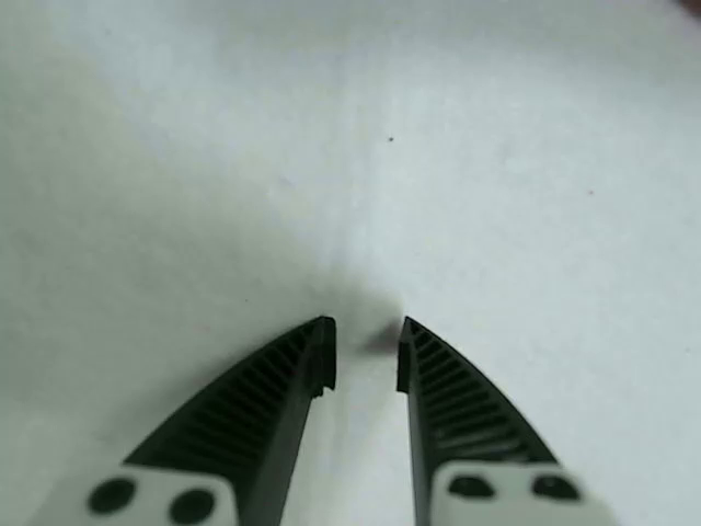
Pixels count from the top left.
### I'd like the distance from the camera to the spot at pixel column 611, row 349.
About 13.9 centimetres

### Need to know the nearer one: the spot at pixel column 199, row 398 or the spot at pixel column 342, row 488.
The spot at pixel column 199, row 398

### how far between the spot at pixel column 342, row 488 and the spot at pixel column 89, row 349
About 7.0 centimetres

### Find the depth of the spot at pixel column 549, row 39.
About 11.9 centimetres

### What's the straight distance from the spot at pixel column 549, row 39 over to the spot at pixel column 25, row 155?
About 11.8 centimetres

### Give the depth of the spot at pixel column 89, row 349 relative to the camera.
About 10.7 centimetres

